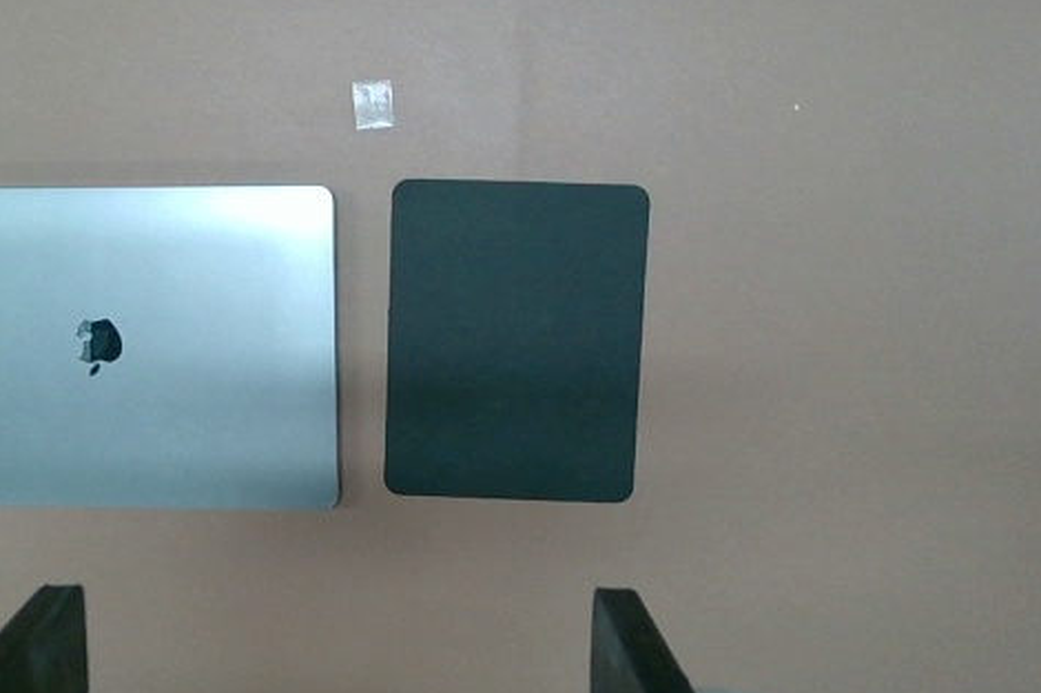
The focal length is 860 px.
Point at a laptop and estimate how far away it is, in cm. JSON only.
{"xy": [94, 346], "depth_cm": 56.3}
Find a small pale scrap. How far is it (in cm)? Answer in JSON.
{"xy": [370, 96], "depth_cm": 54.5}
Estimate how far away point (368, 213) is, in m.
0.55
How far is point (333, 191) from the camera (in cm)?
55.2
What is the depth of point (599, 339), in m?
0.55
